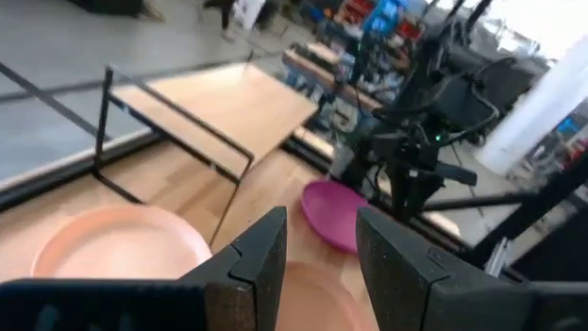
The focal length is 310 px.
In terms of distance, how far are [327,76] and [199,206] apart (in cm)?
145.3

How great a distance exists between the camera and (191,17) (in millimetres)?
4528

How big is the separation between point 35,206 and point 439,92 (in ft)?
1.756

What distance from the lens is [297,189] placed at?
2.218 ft

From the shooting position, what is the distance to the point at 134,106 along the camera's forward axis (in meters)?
0.374

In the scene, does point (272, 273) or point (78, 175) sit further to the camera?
point (78, 175)

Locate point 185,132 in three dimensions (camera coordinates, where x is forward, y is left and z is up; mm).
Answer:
(380, 134, 41)

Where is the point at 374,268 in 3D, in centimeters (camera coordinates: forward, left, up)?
(8.7, -2.3, -2.9)

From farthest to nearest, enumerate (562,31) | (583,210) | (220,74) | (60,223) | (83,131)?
(562,31), (583,210), (83,131), (220,74), (60,223)

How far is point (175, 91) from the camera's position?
45.2 cm

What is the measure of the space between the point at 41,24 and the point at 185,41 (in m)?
1.456

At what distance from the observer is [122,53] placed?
8.852 feet

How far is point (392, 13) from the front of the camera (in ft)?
9.404

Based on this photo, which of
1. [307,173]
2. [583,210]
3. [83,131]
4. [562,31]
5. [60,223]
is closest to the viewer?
[60,223]

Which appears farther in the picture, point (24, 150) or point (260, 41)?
point (260, 41)

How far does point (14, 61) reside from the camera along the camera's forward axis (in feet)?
6.394

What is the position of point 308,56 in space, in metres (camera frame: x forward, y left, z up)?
(1.833, -0.086, 0.656)

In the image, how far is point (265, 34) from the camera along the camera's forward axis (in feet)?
15.765

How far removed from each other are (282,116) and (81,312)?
53.5 cm

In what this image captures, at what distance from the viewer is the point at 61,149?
157.4 cm

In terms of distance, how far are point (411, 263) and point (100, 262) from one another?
1.298ft

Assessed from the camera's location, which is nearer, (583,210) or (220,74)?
(220,74)

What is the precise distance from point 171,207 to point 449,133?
1.405 ft
